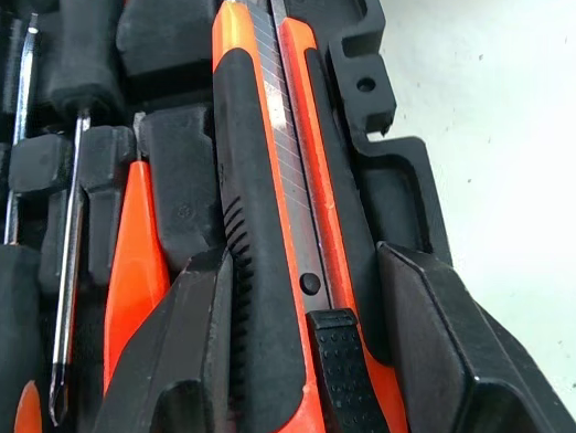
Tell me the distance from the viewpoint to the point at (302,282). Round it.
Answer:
9 centimetres
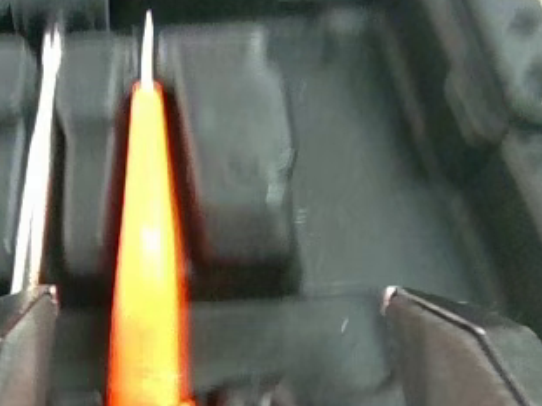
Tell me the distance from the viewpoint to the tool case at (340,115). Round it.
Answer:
15 centimetres
